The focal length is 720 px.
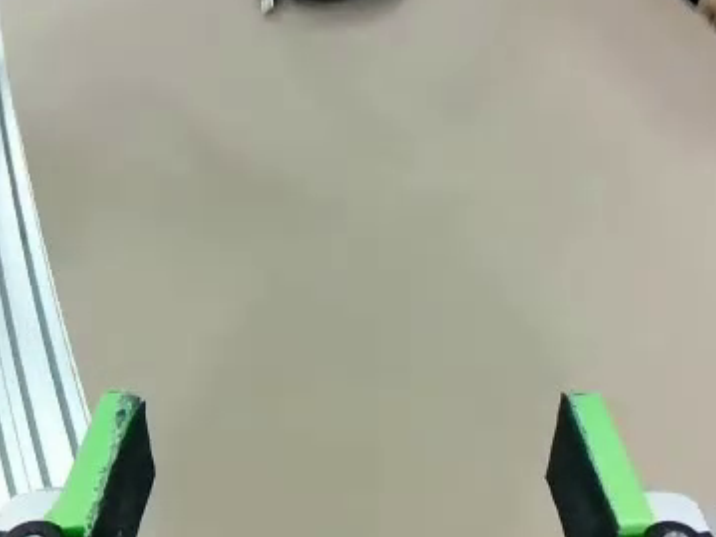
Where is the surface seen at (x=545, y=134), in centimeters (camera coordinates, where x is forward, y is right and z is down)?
(51.1, 13.8, -9.8)

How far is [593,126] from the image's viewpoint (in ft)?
1.70

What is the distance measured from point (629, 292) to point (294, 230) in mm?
221

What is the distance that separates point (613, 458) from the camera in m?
0.12

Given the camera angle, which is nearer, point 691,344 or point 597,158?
point 691,344

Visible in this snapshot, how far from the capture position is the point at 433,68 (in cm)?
54.3

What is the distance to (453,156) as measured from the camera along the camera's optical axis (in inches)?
19.60

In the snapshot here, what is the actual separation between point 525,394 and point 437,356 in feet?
0.18

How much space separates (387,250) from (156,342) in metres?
0.15

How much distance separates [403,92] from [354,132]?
56 mm

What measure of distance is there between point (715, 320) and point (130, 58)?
478mm

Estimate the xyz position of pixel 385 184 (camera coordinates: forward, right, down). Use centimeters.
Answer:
(48.3, 1.9, -5.6)

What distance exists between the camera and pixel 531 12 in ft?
1.92

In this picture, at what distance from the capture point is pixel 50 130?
507 millimetres

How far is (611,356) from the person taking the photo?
1.377 feet

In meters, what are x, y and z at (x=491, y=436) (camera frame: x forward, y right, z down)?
(0.392, 0.075, 0.093)

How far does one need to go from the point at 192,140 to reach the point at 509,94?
239 millimetres

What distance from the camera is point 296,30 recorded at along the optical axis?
1.849 ft

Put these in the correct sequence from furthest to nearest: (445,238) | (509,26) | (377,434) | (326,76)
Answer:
(509,26)
(326,76)
(445,238)
(377,434)

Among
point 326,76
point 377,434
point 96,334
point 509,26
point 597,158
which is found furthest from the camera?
point 509,26

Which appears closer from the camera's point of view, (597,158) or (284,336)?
(284,336)

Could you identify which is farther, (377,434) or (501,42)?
(501,42)

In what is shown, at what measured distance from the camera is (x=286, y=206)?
0.47 meters
